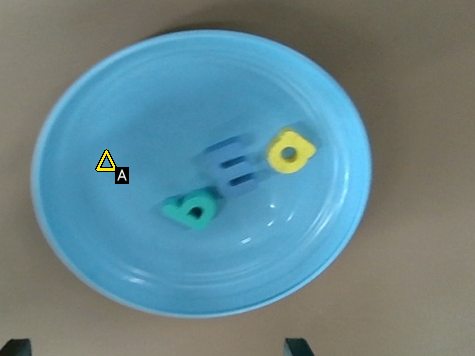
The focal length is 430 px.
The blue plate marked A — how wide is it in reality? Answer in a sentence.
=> It's about 19.3 cm across.
